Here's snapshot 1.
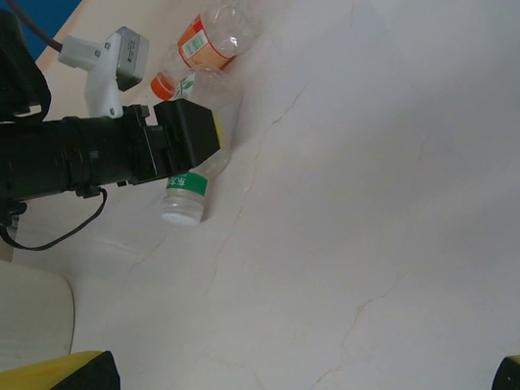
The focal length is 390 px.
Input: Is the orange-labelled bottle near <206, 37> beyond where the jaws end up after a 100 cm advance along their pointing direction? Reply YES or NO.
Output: NO.
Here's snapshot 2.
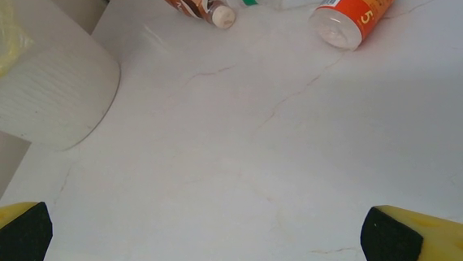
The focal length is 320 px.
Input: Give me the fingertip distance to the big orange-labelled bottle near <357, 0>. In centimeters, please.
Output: ~29.6 cm.
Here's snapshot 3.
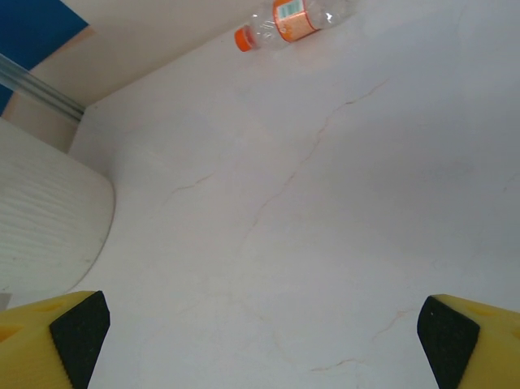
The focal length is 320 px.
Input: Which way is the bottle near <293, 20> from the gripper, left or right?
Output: Right.
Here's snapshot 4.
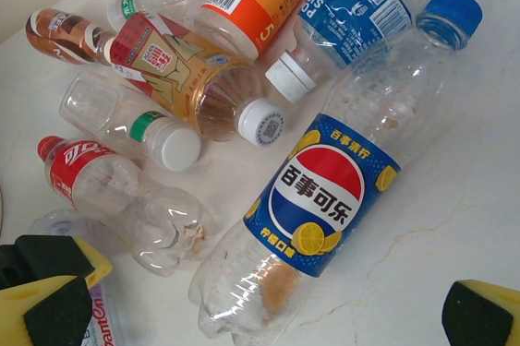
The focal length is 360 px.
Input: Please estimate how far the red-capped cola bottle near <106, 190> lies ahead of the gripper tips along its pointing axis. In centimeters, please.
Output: ~18.5 cm.
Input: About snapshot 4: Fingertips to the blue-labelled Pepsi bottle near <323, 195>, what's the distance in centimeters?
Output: ~10.1 cm.
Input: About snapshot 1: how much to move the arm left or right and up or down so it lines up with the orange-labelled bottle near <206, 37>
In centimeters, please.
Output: 10.8 cm to the left; 7.7 cm up.
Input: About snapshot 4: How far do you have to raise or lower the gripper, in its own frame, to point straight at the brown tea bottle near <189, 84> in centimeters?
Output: 1.0 cm up.
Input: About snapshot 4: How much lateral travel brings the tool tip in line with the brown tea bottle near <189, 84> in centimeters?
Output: 5.3 cm to the left.
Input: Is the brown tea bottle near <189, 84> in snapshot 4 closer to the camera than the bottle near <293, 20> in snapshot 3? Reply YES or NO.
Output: YES.
